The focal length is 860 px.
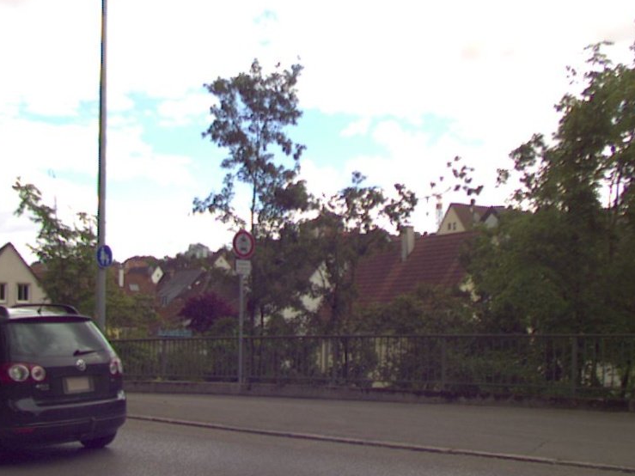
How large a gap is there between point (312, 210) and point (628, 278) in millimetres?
7238

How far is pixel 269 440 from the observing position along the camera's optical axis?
32.0ft

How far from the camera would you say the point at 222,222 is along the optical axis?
22.6 m

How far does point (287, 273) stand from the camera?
70.4ft

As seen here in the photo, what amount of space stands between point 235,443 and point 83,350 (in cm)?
261

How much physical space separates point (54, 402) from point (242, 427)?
150 inches

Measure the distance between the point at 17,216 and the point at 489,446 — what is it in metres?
21.3

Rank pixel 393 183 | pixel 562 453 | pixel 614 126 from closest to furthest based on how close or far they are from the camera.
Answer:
pixel 562 453 → pixel 614 126 → pixel 393 183

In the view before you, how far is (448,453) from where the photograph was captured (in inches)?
352

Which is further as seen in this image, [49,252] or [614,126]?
[49,252]

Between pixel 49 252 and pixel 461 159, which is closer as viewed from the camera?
pixel 461 159

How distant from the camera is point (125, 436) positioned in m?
7.35

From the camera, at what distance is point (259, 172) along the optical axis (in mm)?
23108

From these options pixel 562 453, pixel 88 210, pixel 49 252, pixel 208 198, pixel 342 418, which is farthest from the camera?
pixel 88 210

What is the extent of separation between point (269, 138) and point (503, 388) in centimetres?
1009

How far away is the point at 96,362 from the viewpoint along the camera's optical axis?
7502 millimetres

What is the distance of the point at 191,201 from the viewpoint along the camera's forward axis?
22.1m

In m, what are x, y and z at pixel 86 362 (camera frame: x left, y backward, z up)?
(2.07, -7.45, -1.07)

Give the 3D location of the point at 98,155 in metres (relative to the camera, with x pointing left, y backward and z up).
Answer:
(4.01, -15.53, 1.47)

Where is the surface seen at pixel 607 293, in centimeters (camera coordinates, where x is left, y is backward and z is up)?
(-581, -1786, -111)

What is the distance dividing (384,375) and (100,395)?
12629 millimetres

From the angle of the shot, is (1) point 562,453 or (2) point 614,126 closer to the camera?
(1) point 562,453

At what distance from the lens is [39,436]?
7394 millimetres
